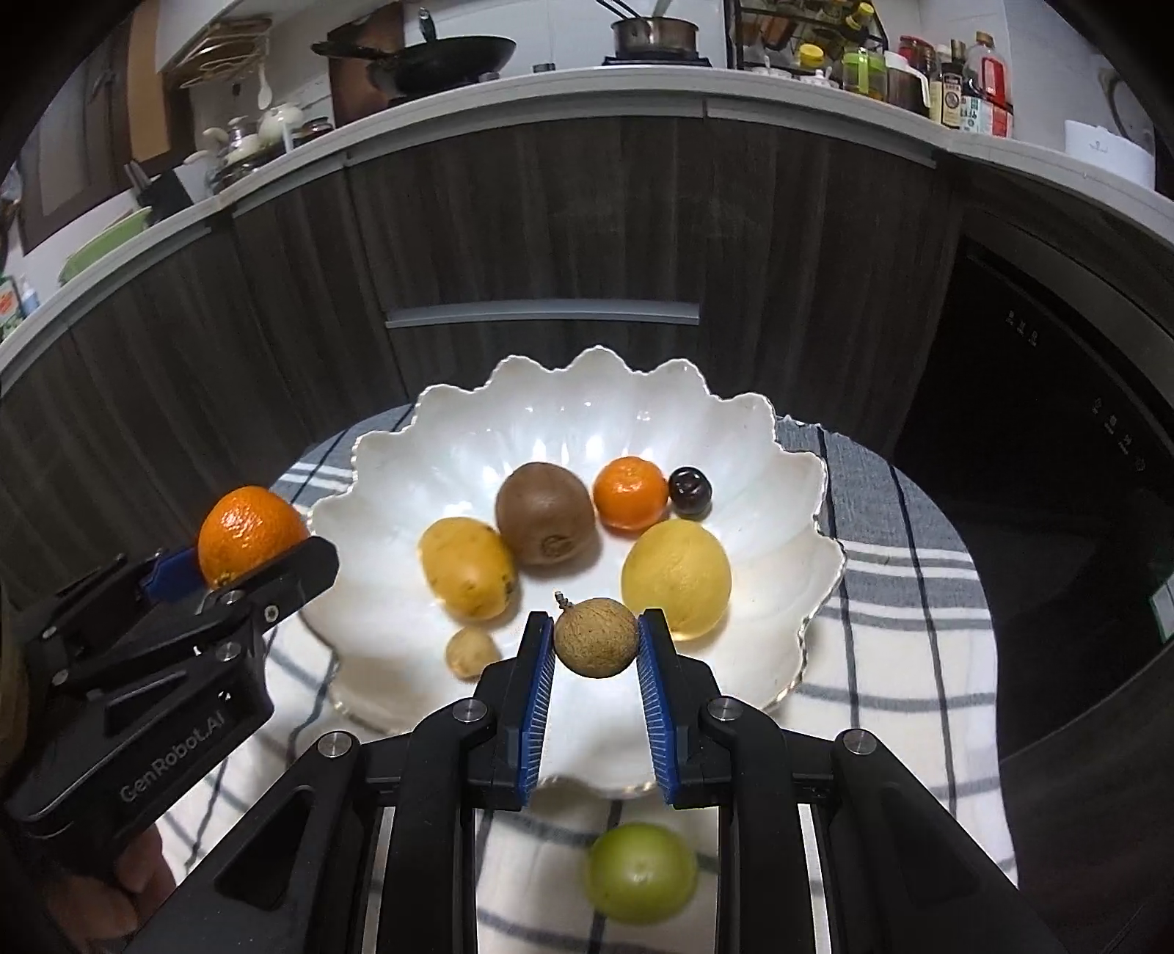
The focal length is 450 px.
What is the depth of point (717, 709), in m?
0.077
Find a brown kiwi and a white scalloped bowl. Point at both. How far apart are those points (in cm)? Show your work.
Brown kiwi: pixel (544, 508), depth ≈ 23.7 cm
White scalloped bowl: pixel (580, 415), depth ≈ 32.1 cm
Difference across the image ≈ 6.8 cm
Depth difference = 32.1 - 23.7 = 8.4 cm
Total distance = √(difference across the image² + depth difference²) = √(6.8² + 8.4²) = 10.8 cm
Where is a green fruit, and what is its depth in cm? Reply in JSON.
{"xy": [642, 869], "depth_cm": 12.6}
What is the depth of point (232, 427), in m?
0.768
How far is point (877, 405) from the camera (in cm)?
69.5
